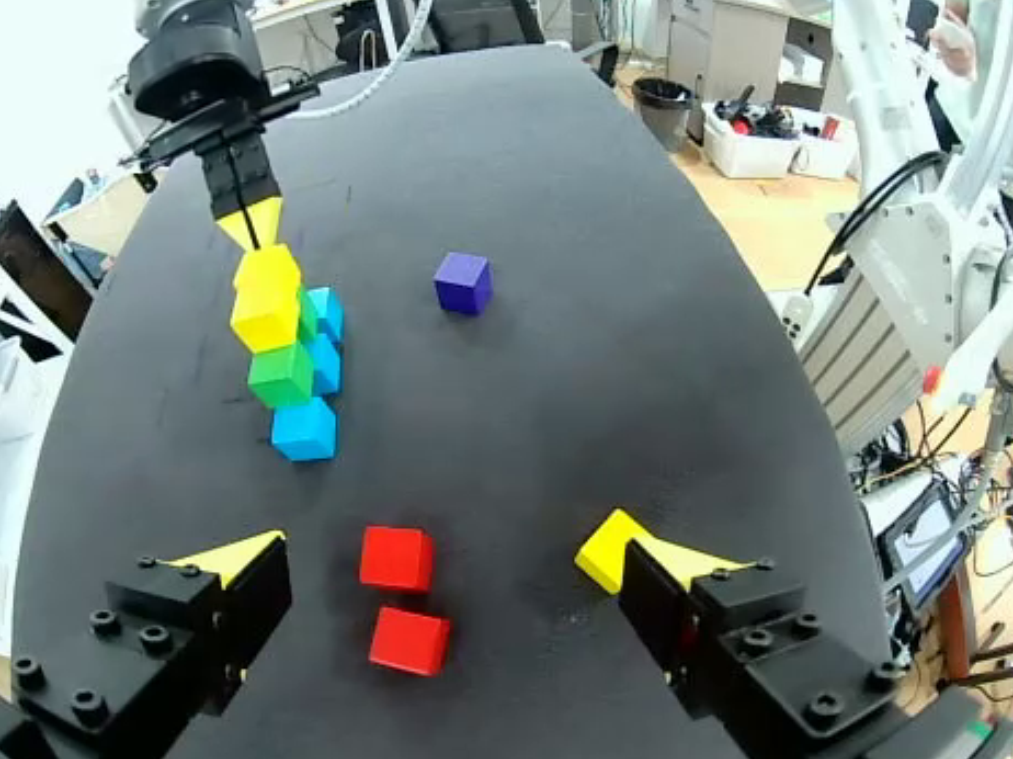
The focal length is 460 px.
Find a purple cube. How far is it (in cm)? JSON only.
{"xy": [463, 275], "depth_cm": 31.3}
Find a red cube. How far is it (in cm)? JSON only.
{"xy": [411, 641], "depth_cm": 19.2}
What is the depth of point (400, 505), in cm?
26.3
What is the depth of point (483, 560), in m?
0.238
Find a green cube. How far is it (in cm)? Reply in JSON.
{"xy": [283, 374], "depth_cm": 25.1}
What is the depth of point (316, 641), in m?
0.222
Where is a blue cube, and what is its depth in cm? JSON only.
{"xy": [303, 428], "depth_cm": 26.5}
